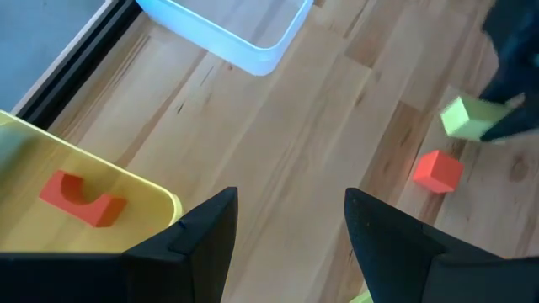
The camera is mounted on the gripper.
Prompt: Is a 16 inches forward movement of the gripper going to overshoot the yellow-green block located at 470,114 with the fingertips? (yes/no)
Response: yes

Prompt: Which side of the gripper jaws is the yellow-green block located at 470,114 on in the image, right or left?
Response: right

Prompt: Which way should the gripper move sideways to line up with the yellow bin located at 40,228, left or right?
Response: left

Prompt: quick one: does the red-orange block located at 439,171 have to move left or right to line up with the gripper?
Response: left

